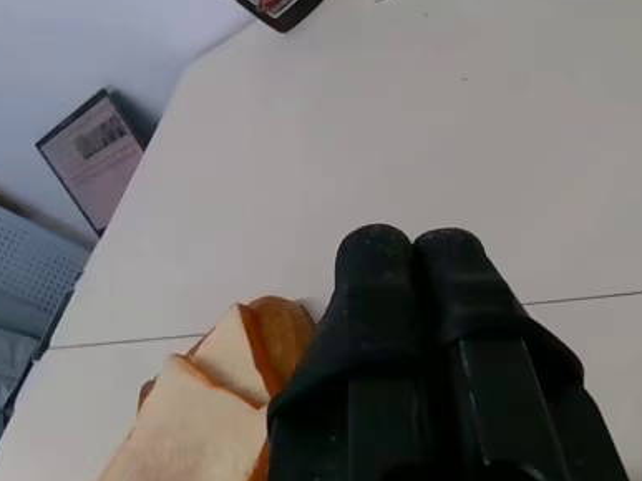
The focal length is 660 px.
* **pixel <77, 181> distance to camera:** 1203 mm
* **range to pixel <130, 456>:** 343 mm
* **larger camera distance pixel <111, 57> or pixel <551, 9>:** pixel <111, 57>
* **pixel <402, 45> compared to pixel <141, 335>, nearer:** pixel <402, 45>
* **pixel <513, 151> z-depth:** 307 mm
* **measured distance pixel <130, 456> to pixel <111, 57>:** 692 mm
